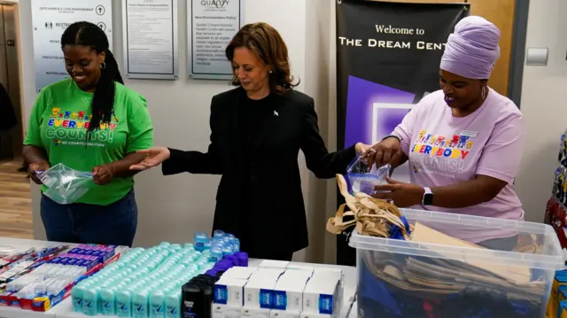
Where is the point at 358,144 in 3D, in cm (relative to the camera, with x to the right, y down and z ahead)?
(31, -6, 220)

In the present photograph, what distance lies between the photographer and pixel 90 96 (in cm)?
234

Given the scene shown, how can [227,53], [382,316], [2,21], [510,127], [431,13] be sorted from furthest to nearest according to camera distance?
[2,21], [431,13], [227,53], [510,127], [382,316]

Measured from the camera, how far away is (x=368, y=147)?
6.92 feet

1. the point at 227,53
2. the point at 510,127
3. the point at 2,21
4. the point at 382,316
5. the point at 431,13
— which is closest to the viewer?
the point at 382,316

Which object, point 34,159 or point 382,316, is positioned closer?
point 382,316

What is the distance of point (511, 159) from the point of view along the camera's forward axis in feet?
5.96

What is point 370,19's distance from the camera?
3.10m

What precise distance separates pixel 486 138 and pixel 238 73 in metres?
1.01

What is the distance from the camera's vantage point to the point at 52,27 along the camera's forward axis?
3176mm

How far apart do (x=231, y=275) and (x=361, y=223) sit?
1.38 ft

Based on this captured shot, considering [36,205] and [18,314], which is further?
[36,205]

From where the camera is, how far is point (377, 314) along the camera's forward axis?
141 centimetres

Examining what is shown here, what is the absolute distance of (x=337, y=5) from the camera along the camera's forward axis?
3100 mm

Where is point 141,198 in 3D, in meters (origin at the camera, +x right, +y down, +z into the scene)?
(-0.90, 0.25, 3.30)

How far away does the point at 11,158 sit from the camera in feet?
29.5

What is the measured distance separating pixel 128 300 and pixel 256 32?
120cm

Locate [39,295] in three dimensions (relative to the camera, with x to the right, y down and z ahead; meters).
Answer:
(-0.75, 0.42, 1.62)

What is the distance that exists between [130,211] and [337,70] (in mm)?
1509

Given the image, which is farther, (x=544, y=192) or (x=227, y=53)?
(x=544, y=192)

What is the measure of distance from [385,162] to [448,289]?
768 millimetres

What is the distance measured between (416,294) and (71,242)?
162 cm

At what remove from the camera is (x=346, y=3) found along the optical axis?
3.09 meters
